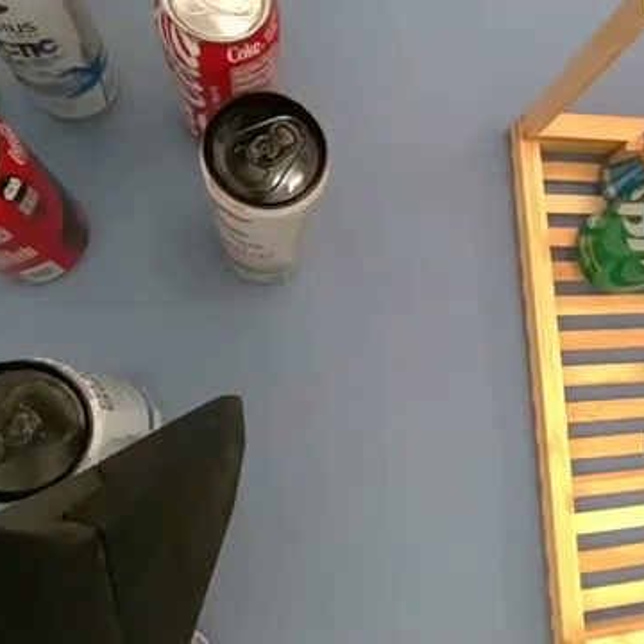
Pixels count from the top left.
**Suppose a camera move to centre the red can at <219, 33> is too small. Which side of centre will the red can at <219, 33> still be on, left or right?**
left

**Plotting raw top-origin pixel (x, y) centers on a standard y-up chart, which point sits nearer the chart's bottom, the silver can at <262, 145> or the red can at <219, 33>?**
the red can

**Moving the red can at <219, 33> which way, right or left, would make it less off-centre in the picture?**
right

